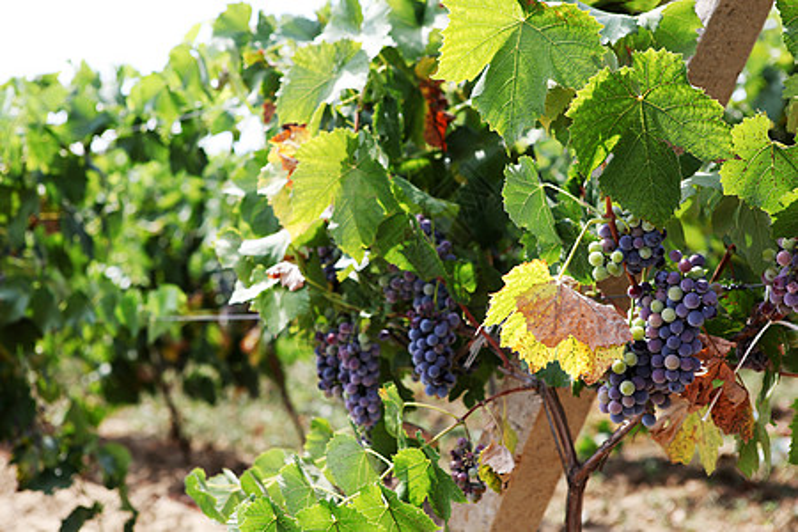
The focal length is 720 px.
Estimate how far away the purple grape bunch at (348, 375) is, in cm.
126.5
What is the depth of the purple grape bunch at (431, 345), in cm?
114.8
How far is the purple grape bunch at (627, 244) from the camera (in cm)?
85.9
